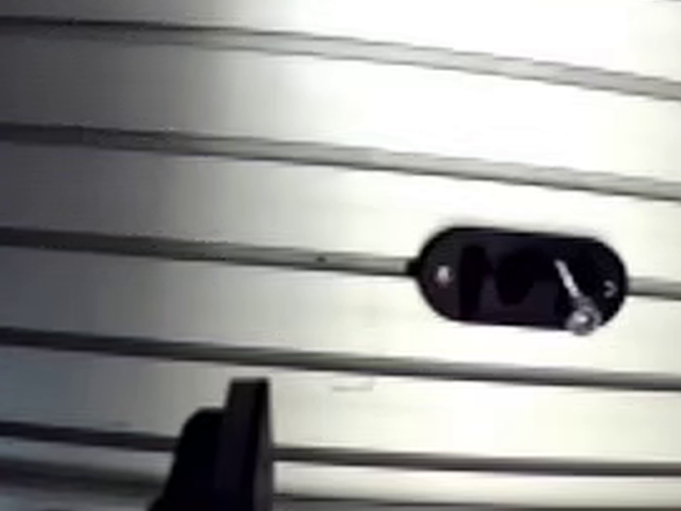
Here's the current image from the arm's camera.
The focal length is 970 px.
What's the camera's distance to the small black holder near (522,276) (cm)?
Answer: 44.6
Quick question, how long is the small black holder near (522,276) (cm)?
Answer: 10.7
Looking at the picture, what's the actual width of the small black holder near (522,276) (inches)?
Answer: 1.8
